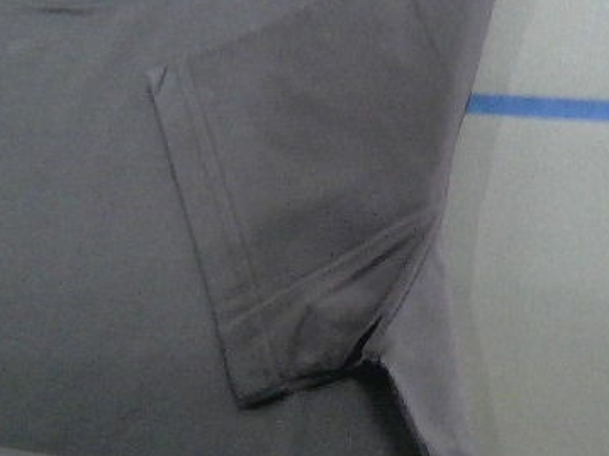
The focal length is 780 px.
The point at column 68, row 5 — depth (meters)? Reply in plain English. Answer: Somewhere near 0.439 meters.
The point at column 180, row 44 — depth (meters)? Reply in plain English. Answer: Somewhere near 0.411 meters.
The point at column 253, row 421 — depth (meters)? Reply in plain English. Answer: Somewhere near 0.339 meters.
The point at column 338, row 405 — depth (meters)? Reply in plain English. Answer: Somewhere near 0.330 meters.
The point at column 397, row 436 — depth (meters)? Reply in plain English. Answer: Somewhere near 0.321 meters.
